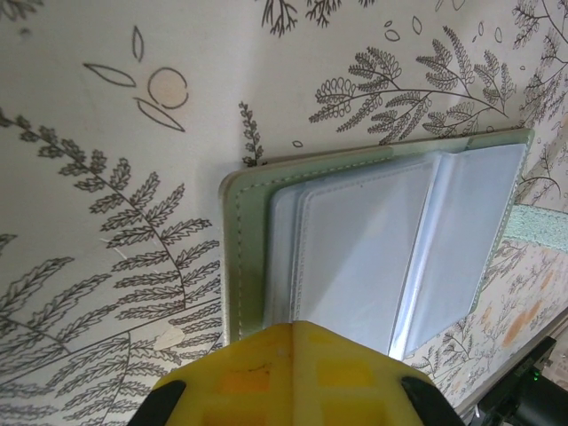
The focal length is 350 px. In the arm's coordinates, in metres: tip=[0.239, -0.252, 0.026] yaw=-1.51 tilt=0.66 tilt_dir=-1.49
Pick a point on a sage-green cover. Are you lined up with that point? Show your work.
Sage-green cover: at (247, 190)
Going straight down, the gripper lands at: (267, 315)
Gap right in the image ≈ -0.006 m
Gap up in the image ≈ 0.043 m
Image right, in the arm's axes = (cos(yaw), sin(yaw)) = (cos(-1.51), sin(-1.51)) = (0.061, -0.998)
Image up, in the arm's axes = (-sin(yaw), cos(yaw)) = (0.998, 0.061)
Move = gap right × image right + gap up × image up = -0.006 × (0.061, -0.998) + 0.043 × (0.998, 0.061) = (0.043, 0.009) m
Goal = tip + move = (0.239, -0.252) + (0.043, 0.009) = (0.282, -0.243) m
Length of the move = √(0.043² + 0.009²) = 0.044 m
Lined up (within 0.02 m)? 0.044 ≥ 0.02, so no
